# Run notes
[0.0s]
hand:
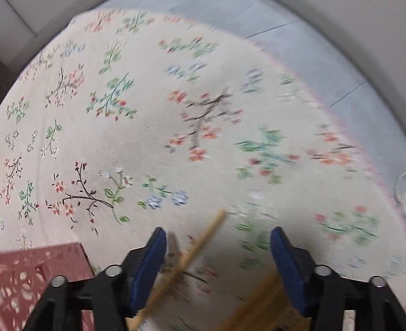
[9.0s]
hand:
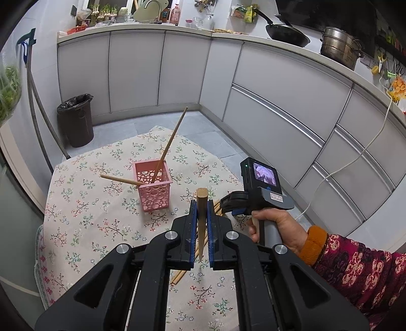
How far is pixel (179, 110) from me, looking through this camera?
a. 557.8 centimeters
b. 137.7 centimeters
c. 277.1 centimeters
b
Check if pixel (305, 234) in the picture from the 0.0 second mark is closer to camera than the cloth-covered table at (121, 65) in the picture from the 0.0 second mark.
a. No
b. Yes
b
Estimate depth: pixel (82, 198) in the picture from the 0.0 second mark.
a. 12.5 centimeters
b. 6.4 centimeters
a
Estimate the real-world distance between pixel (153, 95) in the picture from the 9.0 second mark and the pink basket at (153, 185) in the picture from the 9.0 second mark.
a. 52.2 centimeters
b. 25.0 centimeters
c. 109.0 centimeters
c
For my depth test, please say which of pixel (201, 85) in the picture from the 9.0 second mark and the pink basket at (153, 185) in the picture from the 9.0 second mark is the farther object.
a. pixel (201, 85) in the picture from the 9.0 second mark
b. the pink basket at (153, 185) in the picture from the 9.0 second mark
a
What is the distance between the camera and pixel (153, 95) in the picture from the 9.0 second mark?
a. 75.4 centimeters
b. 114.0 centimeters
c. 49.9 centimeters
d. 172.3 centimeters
b
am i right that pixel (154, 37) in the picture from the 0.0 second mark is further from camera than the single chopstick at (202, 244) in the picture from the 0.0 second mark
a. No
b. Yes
b
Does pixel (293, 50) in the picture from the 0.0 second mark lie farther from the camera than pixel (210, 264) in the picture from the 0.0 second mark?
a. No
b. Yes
b
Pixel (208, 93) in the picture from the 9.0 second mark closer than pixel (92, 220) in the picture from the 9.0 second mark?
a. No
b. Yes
a
